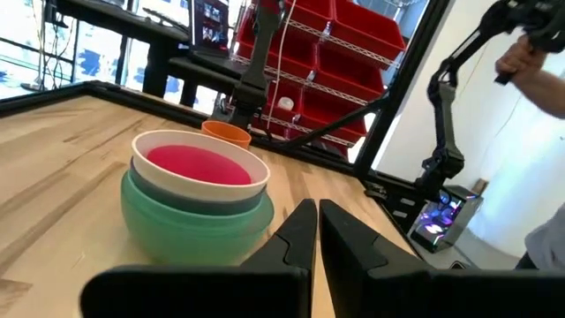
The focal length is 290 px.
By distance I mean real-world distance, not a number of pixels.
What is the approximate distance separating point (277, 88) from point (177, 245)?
204.3 cm

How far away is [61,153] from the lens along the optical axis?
0.418 metres

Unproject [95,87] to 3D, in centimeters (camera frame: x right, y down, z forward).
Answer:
(-47.4, -18.7, 70.8)

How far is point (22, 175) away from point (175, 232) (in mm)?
243

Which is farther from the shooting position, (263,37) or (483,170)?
(483,170)

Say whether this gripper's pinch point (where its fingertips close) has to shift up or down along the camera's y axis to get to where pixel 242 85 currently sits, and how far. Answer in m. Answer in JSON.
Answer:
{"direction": "up", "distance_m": 0.203}

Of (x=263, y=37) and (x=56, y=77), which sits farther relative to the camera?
(x=56, y=77)

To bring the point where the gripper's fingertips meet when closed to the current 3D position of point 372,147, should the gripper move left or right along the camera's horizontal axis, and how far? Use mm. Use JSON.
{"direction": "right", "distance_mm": 249}

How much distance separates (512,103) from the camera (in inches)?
109.59

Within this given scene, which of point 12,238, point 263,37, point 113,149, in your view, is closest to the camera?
point 12,238

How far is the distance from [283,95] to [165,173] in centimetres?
206.3

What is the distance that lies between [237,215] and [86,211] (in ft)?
0.632

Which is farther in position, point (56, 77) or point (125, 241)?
point (56, 77)

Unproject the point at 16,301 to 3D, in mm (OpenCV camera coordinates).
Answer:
(-206, 107, 218)

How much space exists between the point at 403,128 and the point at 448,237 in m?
1.136

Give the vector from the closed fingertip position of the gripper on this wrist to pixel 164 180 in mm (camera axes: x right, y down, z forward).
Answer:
(-117, -2, 143)

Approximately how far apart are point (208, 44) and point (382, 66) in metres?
1.535

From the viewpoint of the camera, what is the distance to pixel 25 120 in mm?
465

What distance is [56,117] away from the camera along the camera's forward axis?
0.519m

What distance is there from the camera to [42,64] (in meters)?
2.842

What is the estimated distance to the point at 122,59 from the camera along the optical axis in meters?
2.970

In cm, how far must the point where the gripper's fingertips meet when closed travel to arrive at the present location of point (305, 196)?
48.5

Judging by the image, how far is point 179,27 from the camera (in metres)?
1.122

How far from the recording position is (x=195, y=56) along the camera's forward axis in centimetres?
107.2

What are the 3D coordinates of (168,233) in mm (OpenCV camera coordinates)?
(-106, 65, 258)

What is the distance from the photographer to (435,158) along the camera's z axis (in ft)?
2.791

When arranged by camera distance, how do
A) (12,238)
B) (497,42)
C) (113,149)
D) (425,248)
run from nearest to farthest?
(12,238) < (113,149) < (425,248) < (497,42)
